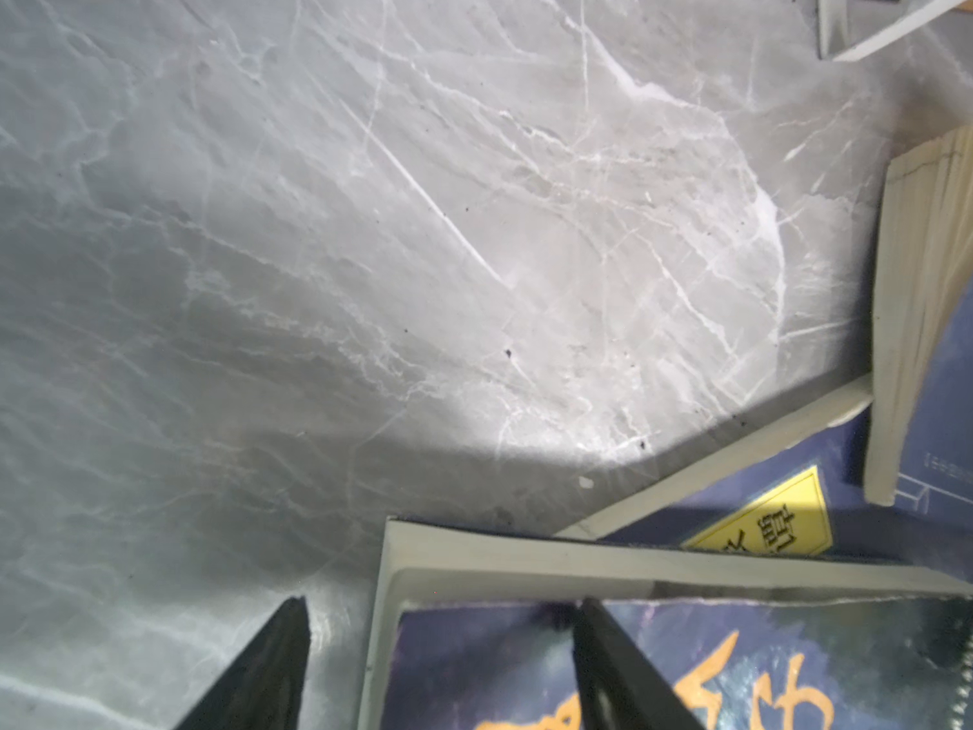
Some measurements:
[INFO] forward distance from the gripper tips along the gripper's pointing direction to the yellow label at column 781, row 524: 51 mm
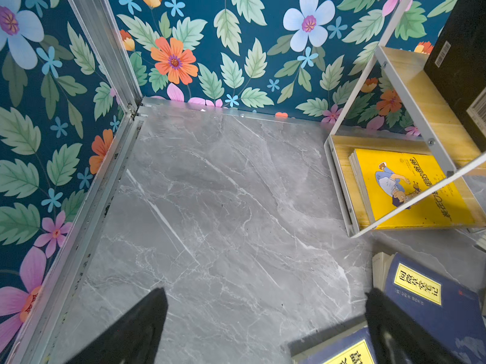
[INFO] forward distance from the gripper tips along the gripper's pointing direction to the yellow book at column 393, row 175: 291 mm
